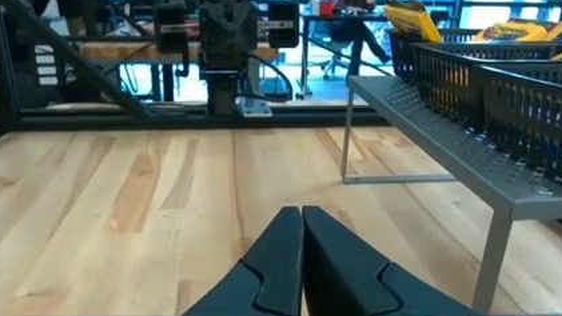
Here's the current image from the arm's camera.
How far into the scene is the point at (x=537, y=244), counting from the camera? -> 439 millimeters
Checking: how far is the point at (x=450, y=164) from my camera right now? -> 291 millimeters
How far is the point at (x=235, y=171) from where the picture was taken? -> 587 millimeters
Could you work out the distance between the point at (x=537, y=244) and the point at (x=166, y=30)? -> 489 millimeters
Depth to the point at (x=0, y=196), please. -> 497 millimeters
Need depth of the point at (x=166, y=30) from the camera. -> 556 millimeters
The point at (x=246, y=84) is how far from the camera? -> 753 millimeters
